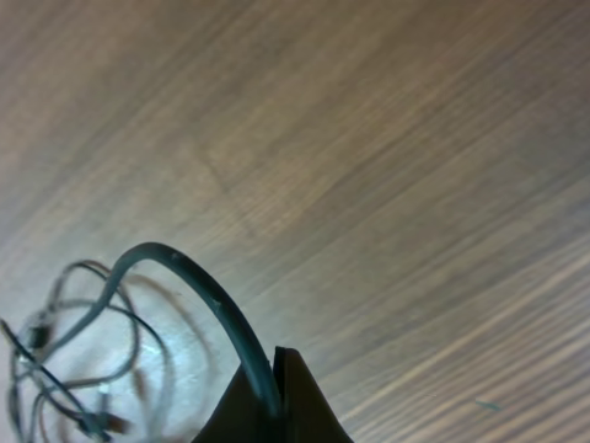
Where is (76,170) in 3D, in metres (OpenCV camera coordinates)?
(-0.182, -0.043, 0.322)

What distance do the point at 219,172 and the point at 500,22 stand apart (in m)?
0.200

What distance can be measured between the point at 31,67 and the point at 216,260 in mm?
250

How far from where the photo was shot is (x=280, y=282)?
27.1 centimetres

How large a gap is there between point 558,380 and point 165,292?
25.5 centimetres

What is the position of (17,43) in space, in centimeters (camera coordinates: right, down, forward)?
(-25.2, -16.2, 34.7)

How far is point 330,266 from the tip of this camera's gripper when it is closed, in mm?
169

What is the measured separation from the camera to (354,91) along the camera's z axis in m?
0.262

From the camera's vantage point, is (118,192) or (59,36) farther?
(59,36)

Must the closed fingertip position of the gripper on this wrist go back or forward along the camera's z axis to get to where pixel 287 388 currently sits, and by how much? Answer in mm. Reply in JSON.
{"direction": "back", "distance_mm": 23}

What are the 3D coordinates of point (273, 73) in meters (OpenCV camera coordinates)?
(-0.015, -0.104, 0.278)

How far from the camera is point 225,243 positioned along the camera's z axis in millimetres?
283

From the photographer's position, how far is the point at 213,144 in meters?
0.288

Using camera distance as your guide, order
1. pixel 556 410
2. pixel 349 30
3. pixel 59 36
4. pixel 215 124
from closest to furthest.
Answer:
pixel 556 410 → pixel 349 30 → pixel 215 124 → pixel 59 36

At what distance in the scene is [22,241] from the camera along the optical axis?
336 mm

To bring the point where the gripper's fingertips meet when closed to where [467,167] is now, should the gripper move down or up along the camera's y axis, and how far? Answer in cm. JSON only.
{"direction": "up", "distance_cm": 6.6}

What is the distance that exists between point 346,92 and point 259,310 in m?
0.157

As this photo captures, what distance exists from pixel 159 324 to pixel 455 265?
0.211 meters

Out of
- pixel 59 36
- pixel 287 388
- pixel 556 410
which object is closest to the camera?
pixel 287 388

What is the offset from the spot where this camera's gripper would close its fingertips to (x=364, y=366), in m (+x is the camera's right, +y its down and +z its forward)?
(0.049, 0.057, 0.159)

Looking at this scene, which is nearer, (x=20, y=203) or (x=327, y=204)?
(x=327, y=204)

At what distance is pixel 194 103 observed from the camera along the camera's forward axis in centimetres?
29.4

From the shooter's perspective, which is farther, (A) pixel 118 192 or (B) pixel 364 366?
(A) pixel 118 192

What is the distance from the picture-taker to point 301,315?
266 mm

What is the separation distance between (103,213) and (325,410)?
0.298m

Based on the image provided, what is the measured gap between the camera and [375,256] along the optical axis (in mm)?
254

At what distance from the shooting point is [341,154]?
0.263 meters
